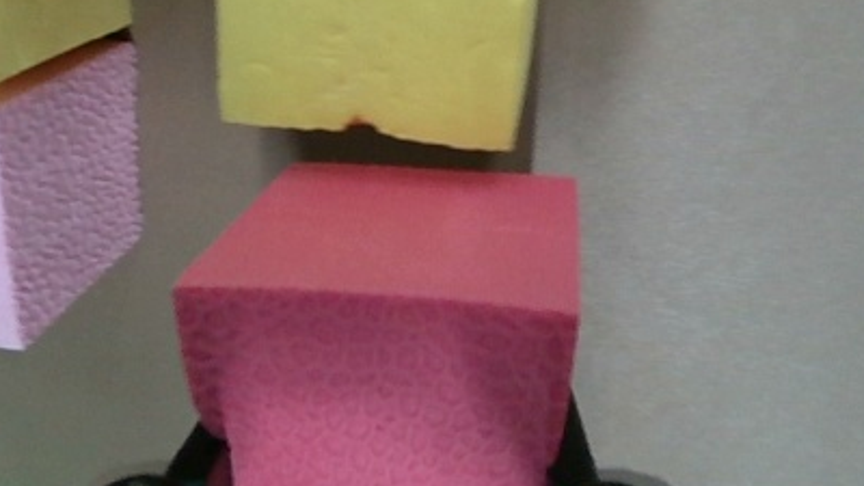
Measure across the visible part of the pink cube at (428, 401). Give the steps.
Physical span ~ 5.6 cm
Opposite edges: (194, 388), (565, 409)
Span in the image = sqrt((565 - 194)**2 + (409 - 388)**2) = 372 px
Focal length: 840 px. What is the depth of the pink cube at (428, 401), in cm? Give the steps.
Distance = focal length * physical span / span in the image = 840 * 5.6 / 372 = 12.6 cm
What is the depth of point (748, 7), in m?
0.20
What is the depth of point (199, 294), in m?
0.12
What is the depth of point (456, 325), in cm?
11.7
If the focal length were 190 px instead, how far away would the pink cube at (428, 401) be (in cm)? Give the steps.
Distance = focal length * physical span / span in the image = 190 * 5.6 / 372 = 2.9 cm
